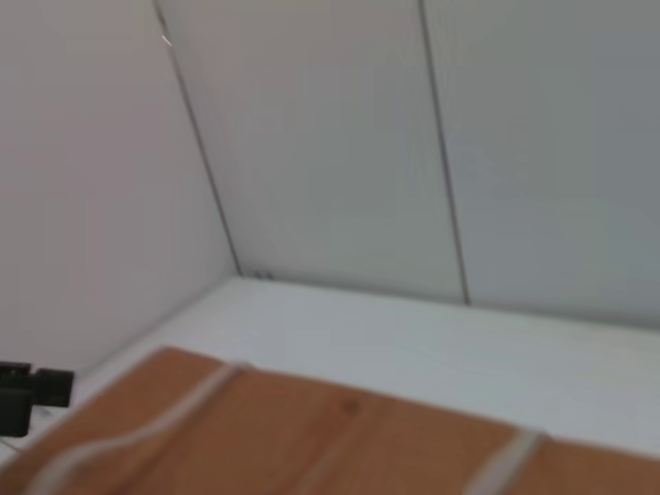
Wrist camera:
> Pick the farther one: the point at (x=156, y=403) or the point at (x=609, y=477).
point at (x=156, y=403)
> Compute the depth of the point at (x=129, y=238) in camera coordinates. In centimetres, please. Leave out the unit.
87.3
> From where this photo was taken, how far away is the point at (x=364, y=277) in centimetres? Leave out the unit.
86.1
